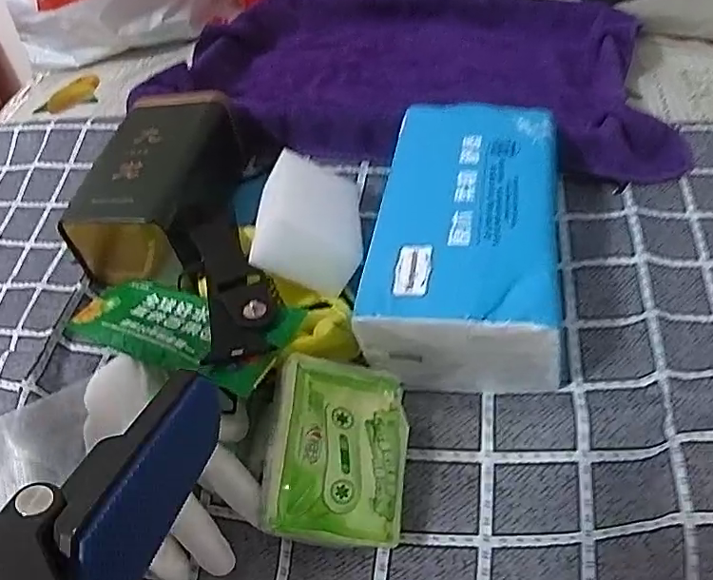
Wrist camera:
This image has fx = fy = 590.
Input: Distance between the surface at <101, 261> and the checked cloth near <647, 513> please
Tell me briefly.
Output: 321 millimeters or so.
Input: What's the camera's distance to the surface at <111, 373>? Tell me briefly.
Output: 265 millimeters or so.
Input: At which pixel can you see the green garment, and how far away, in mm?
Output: I don't see any green garment in this image.
